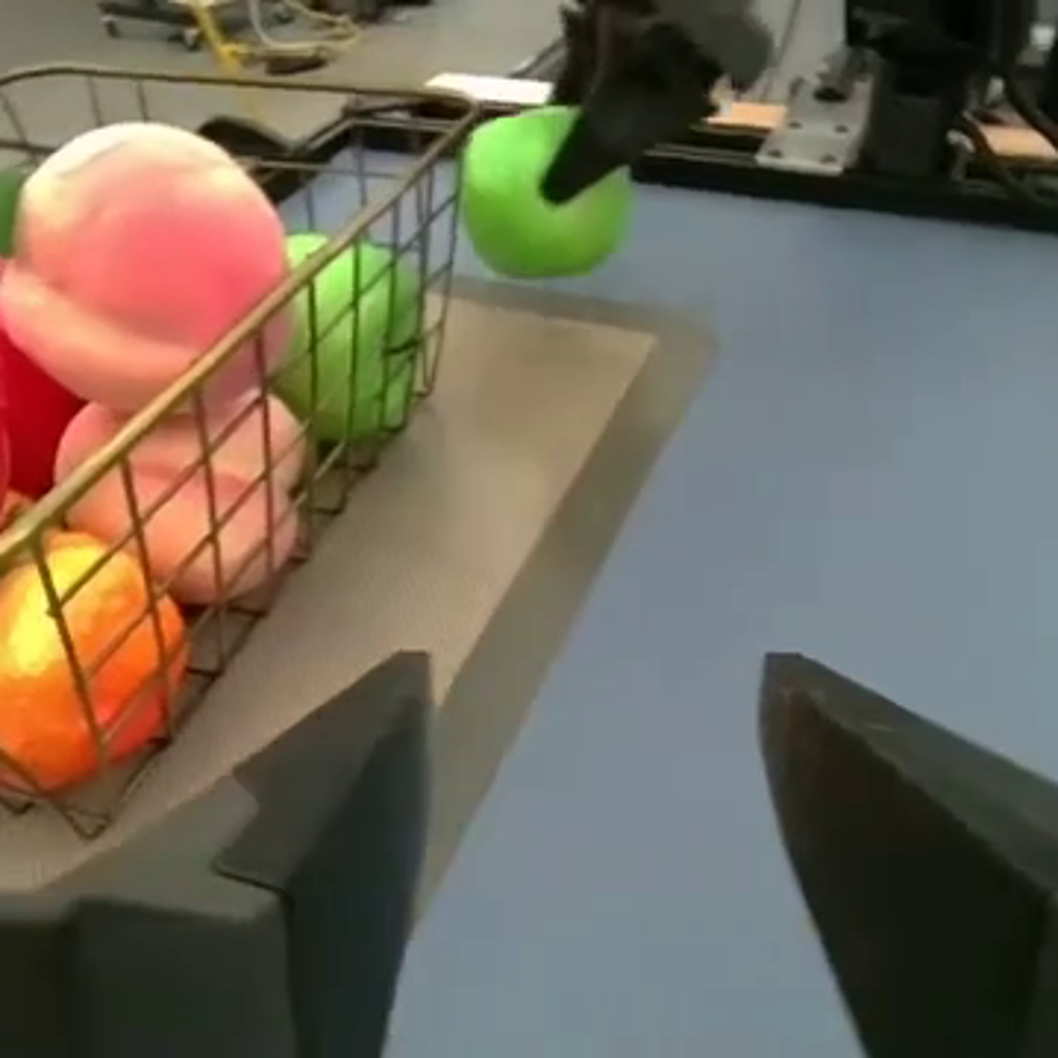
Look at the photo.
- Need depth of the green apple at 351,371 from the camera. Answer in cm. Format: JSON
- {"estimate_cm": 34.1}
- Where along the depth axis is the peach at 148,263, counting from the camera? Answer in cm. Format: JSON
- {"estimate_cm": 22.4}
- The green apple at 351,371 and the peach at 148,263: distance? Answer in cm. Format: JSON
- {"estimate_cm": 12.0}
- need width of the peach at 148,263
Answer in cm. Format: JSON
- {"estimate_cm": 7.1}
